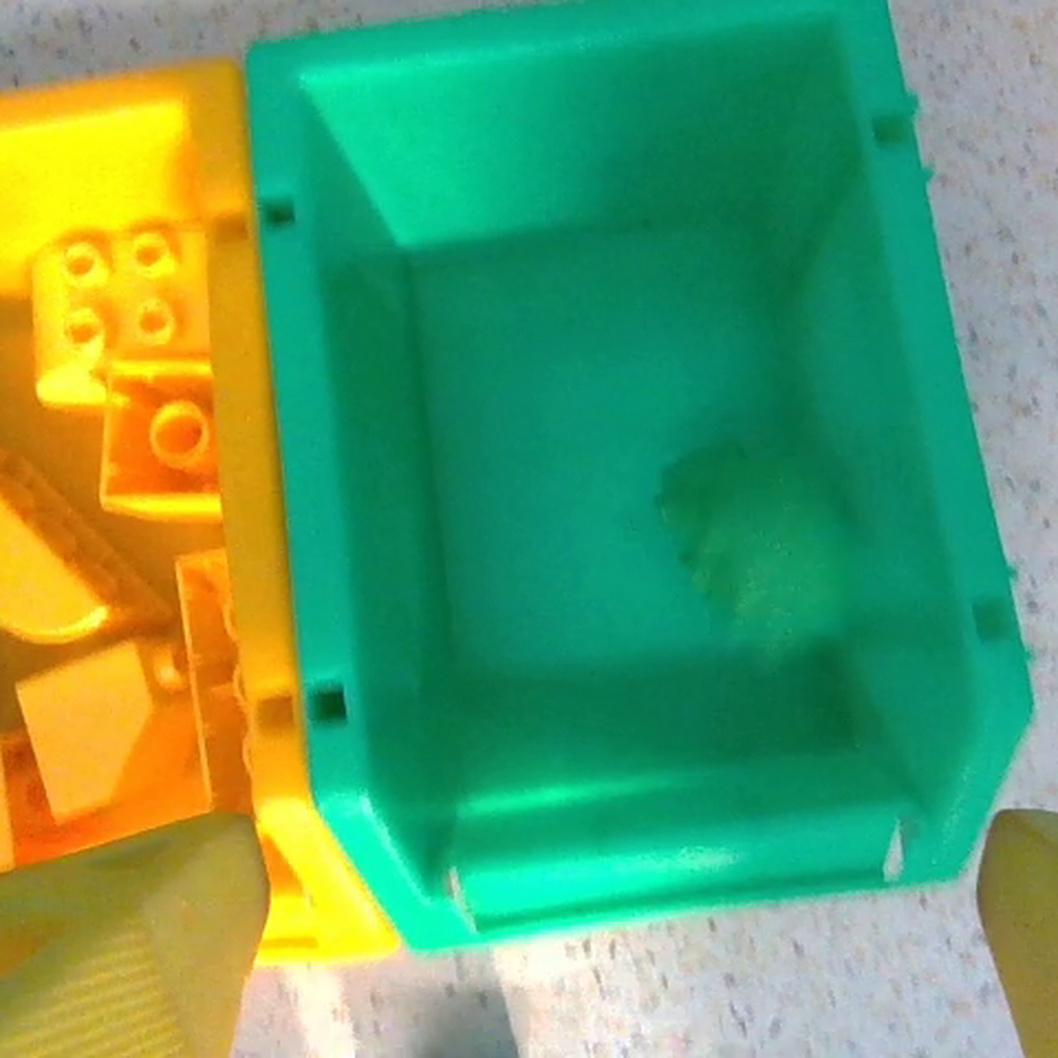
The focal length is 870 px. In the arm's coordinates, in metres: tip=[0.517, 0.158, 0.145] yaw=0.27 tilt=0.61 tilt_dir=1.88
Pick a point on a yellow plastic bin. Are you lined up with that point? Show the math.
Yellow plastic bin: at (34, 179)
Going straight down, the gripper lands at: (635, 753)
Error right in the picture: about -0.121 m
Error up in the picture: about 0.122 m
Picture right, in the arm's axes = (cos(yaw), sin(yaw)) = (cos(0.27), sin(0.27)) = (0.964, 0.267)
Picture up, in the arm's axes = (-sin(yaw), cos(yaw)) = (-0.267, 0.964)
Move = error right * picture right + error up * picture up = -0.121 * (0.964, 0.267) + 0.122 * (-0.267, 0.964) = (-0.149, 0.085) m
New position = tip + move = (0.517, 0.158) + (-0.149, 0.085) = (0.368, 0.243) m
Distance to move = sqrt((-0.149)^2 + 0.085^2) = 0.172 m
Lined up (within 0.02 m)? 0.172 >= 0.02, so no
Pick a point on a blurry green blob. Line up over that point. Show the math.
Blurry green blob: at (750, 541)
Going straight down, the gripper lands at: (635, 753)
Error right in the picture: about 0.029 m
Error up in the picture: about 0.051 m
Picture right, in the arm's axes = (cos(yaw), sin(yaw)) = (cos(0.27), sin(0.27)) = (0.964, 0.267)
Picture up, in the arm's axes = (-sin(yaw), cos(yaw)) = (-0.267, 0.964)
Move = error right * picture right + error up * picture up = 0.029 * (0.964, 0.267) + 0.051 * (-0.267, 0.964) = (0.014, 0.057) m
New position = tip + move = (0.517, 0.158) + (0.014, 0.057) = (0.531, 0.215) m
Distance to move = sqrt(0.014^2 + 0.057^2) = 0.059 m
Lined up before moving (within 0.02 m)? 0.059 >= 0.02, so no
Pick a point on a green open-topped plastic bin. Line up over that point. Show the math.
Green open-topped plastic bin: at (926, 397)
Going straight down, the gripper lands at: (635, 753)
Error right in the picture: about 0.053 m
Error up in the picture: about 0.066 m
Picture right, in the arm's axes = (cos(yaw), sin(yaw)) = (cos(0.27), sin(0.27)) = (0.964, 0.267)
Picture up, in the arm's axes = (-sin(yaw), cos(yaw)) = (-0.267, 0.964)
Move = error right * picture right + error up * picture up = 0.053 * (0.964, 0.267) + 0.066 * (-0.267, 0.964) = (0.033, 0.078) m
New position = tip + move = (0.517, 0.158) + (0.033, 0.078) = (0.550, 0.236) m
Distance to move = sqrt(0.033^2 + 0.078^2) = 0.085 m
Lined up before moving (within 0.02 m)? 0.085 >= 0.02, so no
